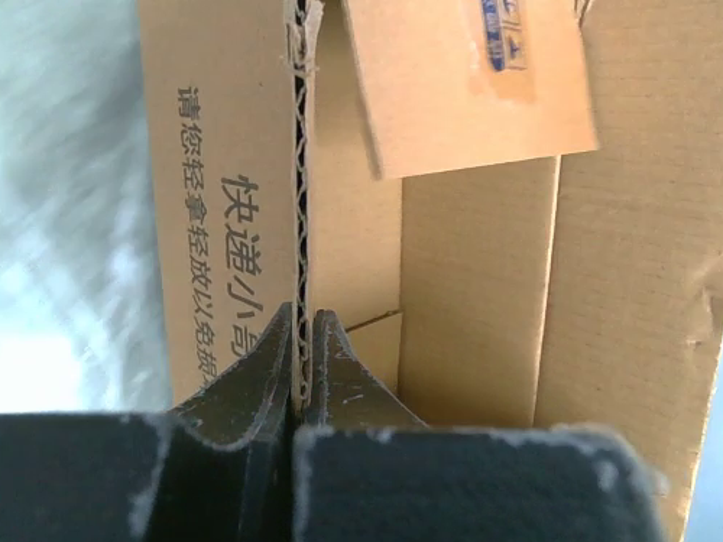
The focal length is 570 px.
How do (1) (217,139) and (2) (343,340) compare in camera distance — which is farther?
(1) (217,139)

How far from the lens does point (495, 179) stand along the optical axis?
0.257 meters

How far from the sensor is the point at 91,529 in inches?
1.19

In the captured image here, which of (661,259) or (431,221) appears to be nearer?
(661,259)

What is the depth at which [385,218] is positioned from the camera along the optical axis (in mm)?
292

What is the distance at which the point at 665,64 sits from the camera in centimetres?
20.2

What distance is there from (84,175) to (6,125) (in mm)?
34

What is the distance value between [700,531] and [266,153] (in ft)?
2.364

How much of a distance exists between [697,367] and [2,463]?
0.786 feet

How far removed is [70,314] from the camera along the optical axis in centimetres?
24.2

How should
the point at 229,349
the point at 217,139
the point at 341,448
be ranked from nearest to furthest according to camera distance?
1. the point at 341,448
2. the point at 217,139
3. the point at 229,349

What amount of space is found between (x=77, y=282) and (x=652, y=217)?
237 mm

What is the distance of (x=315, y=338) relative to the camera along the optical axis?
0.382ft

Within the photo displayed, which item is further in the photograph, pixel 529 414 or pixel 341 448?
pixel 529 414

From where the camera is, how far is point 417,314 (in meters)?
0.309

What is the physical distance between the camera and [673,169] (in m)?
0.209

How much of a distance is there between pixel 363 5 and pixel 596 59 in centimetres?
11.8

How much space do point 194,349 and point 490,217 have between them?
0.475ft

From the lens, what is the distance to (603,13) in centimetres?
21.1

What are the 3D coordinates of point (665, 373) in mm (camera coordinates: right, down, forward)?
(119, 40, 228)

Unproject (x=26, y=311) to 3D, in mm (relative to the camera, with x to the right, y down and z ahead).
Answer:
(-142, 17, 232)

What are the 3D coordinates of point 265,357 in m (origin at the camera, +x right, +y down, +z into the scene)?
(-0.018, 0.016, 0.104)

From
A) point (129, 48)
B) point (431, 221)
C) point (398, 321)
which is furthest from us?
point (398, 321)
